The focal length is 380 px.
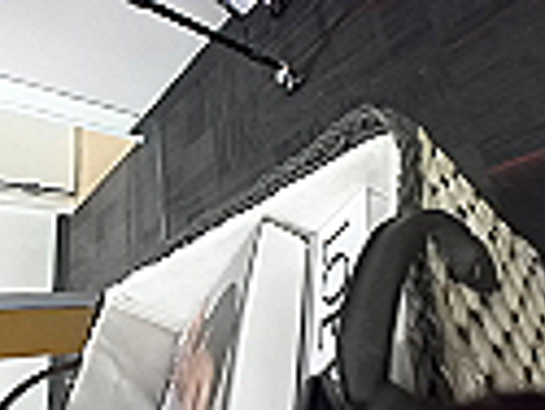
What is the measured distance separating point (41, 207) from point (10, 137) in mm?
540

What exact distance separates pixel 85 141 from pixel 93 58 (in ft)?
5.540

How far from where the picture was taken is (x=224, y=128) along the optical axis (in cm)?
160.3

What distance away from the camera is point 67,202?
2990 mm

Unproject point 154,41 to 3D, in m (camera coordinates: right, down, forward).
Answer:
(-0.483, -0.673, 1.575)

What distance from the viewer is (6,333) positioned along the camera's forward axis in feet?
4.262

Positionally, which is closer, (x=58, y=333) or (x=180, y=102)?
(x=58, y=333)

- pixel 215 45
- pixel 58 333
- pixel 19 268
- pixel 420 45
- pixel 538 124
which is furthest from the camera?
pixel 19 268

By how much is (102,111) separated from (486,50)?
5.583ft

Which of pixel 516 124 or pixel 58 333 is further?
pixel 58 333

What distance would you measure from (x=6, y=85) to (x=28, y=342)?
42.65 inches

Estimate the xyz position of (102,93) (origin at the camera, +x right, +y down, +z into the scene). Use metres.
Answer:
(-0.800, -0.524, 1.805)

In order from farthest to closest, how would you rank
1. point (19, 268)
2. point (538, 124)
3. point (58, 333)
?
point (19, 268), point (58, 333), point (538, 124)

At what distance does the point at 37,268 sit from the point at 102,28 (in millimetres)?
2057

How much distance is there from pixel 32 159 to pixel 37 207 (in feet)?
1.189

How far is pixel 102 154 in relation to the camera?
2.736 m

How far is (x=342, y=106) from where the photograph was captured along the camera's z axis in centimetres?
114.4

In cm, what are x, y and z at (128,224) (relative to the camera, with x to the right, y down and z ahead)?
(-83.9, 11.5, 223.3)

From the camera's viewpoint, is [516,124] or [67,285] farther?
[67,285]

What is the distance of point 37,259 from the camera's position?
2817mm

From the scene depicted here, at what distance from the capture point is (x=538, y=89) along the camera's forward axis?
0.766 meters

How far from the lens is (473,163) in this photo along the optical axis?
0.844 meters

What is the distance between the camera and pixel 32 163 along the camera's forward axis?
285.3cm
